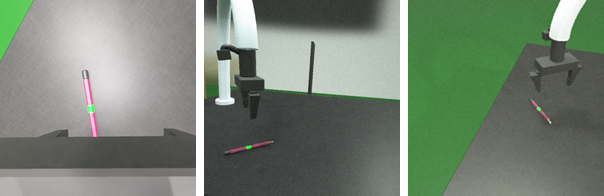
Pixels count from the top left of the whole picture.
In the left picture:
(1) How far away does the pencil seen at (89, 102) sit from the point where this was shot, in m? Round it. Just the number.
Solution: 0.22
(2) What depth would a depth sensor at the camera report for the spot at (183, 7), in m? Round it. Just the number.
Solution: 0.20
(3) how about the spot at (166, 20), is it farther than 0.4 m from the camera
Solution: no
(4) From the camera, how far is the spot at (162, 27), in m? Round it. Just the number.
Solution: 0.20
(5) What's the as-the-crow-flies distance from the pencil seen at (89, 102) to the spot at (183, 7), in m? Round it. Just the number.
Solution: 0.19
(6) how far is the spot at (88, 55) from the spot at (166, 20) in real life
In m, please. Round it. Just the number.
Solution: 0.12
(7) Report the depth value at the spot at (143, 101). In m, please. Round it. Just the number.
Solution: 0.22
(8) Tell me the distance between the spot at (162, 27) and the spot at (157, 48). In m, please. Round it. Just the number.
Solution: 0.03
